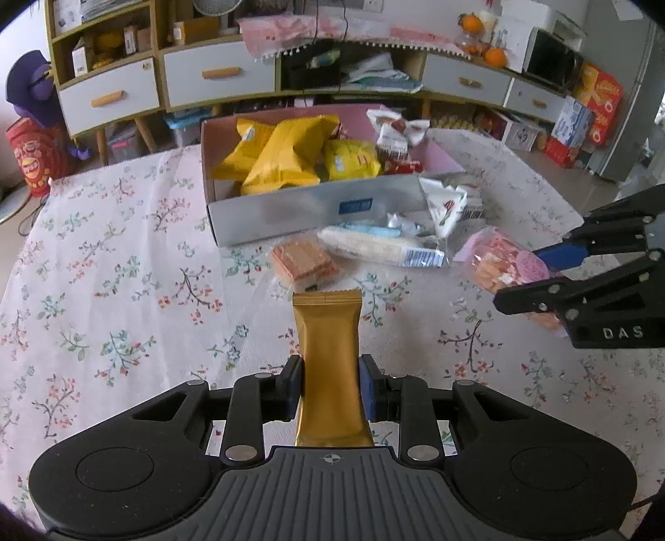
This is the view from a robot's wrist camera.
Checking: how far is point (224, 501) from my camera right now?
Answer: Approx. 4.3 cm
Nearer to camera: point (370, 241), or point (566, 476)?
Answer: Point (566, 476)
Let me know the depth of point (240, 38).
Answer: Approx. 69.6 cm
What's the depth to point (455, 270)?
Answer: Approx. 25.3 cm
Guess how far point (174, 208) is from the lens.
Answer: Approx. 28.5 cm
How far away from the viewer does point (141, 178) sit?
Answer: Approx. 31.8 cm
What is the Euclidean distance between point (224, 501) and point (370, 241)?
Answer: Approx. 20.6 cm
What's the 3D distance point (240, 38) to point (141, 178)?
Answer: Approx. 73.8 cm
